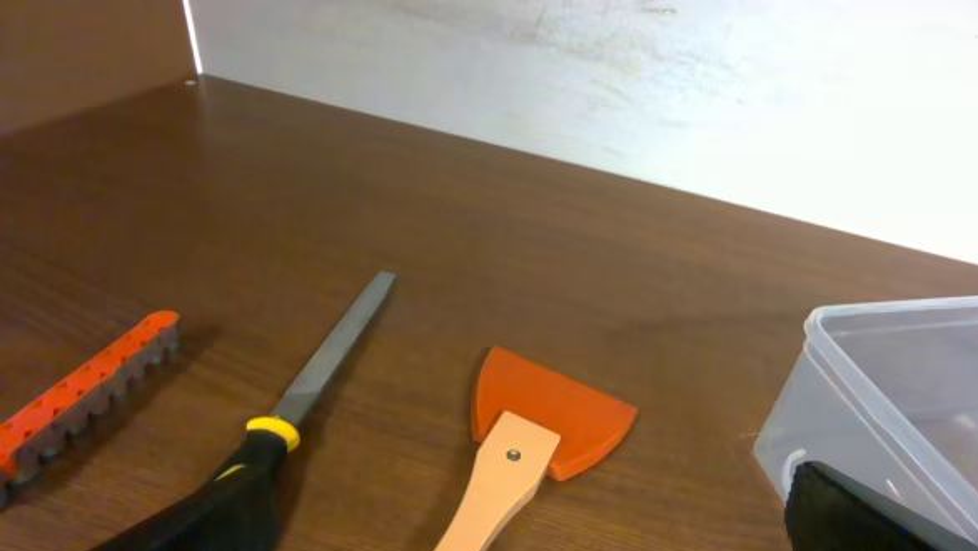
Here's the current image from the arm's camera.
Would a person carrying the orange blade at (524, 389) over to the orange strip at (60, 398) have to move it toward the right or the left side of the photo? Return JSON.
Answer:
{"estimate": "left"}
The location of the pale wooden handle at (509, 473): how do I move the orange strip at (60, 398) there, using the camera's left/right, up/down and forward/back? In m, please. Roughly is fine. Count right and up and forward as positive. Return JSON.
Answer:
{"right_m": 0.21, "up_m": -0.04, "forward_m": 0.01}
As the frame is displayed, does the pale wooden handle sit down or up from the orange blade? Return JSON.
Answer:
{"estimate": "down"}
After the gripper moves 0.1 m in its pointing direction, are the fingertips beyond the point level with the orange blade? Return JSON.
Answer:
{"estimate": false}
